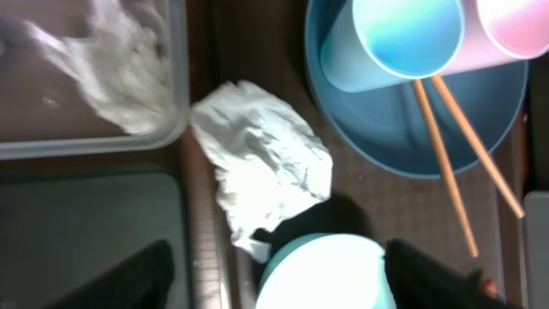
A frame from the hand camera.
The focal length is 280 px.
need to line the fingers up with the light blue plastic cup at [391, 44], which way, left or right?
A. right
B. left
A
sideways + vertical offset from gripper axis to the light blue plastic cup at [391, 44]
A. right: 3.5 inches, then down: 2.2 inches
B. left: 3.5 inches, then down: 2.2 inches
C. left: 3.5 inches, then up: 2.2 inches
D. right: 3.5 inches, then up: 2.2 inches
D
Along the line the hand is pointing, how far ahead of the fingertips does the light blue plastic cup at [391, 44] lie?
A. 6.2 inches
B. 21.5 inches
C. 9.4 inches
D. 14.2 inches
A
